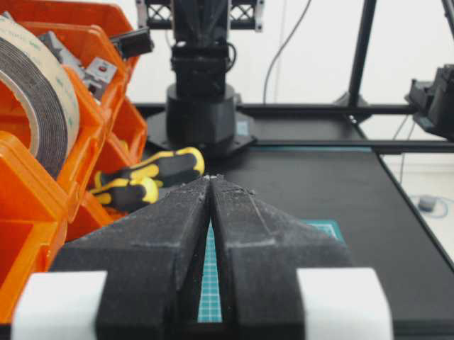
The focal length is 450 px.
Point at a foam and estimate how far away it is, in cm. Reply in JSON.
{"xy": [42, 98], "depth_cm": 23.9}
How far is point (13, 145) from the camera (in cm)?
20.6
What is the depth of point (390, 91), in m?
1.856
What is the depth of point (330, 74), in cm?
185.1
